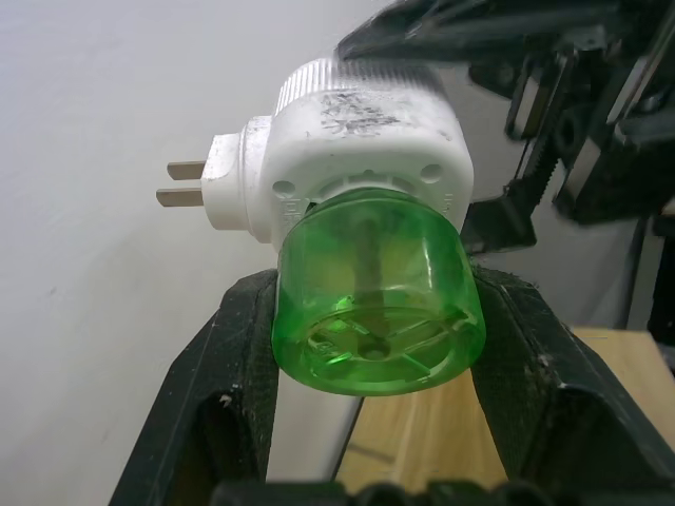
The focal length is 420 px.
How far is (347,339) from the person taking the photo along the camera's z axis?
0.248 ft

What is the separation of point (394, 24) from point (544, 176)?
8.1 centimetres

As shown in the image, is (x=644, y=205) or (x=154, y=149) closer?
(x=644, y=205)

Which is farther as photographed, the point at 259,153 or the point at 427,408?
the point at 427,408

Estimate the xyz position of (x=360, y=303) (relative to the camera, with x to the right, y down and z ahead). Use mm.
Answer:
(4, 9, 69)

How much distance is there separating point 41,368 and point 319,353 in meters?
0.116

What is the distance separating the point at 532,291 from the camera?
2.98 inches

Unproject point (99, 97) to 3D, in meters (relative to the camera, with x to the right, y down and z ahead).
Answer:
(-0.094, -0.060, 0.163)

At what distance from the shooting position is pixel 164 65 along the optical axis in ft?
0.639

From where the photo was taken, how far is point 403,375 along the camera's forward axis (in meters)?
0.083

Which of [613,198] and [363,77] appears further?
[613,198]

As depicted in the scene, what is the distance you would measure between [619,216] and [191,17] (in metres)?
0.212

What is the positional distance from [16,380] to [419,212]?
0.452 feet

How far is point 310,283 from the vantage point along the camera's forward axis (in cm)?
7.4

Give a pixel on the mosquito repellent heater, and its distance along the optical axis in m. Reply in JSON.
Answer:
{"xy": [352, 132], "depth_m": 0.083}

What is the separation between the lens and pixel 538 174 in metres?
0.147

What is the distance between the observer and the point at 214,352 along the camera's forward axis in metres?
0.066

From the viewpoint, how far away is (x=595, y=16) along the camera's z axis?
0.323 feet
